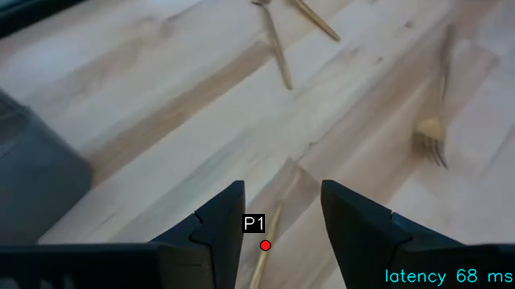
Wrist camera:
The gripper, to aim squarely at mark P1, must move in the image down.
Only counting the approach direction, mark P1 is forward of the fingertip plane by 6.1 centimeters.
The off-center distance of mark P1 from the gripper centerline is 0.6 centimeters left.
